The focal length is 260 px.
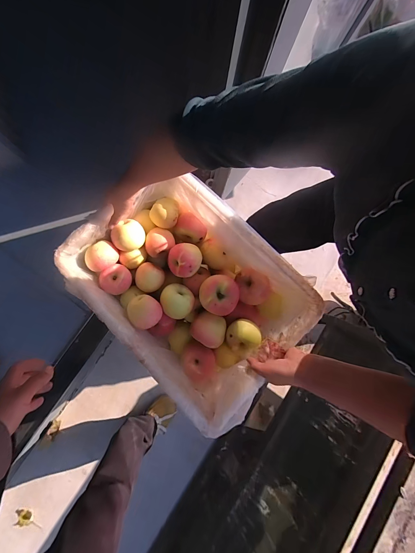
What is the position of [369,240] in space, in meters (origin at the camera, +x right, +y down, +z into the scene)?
(0.173, -0.043, 0.289)

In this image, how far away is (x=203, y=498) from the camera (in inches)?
38.81

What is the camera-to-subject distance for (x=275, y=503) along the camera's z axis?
830mm

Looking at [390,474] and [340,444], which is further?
[340,444]

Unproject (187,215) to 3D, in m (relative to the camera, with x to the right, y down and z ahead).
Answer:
(-0.050, -0.160, 0.636)

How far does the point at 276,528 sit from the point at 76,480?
0.673 m

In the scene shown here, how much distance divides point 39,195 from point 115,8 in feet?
2.409

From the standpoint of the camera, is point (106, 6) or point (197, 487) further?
point (197, 487)

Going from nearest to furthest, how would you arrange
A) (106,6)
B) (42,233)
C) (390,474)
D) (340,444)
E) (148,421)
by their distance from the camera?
(106,6), (390,474), (340,444), (42,233), (148,421)

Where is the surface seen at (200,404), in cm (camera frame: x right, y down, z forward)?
(-1.6, 23.8, 53.5)

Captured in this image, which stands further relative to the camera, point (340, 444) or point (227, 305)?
point (340, 444)

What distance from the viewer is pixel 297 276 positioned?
0.551m

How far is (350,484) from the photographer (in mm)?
734

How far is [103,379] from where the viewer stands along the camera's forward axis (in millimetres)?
1021

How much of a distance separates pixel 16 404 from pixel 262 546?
0.843 metres

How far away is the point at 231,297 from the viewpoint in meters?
0.596

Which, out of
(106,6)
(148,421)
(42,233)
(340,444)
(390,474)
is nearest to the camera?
(106,6)

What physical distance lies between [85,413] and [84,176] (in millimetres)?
930

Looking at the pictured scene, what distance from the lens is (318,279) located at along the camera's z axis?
1.148m

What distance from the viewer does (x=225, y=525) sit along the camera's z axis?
89.0 centimetres

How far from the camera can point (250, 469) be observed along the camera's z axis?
3.115 ft

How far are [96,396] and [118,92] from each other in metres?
1.073

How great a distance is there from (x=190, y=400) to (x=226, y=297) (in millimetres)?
215
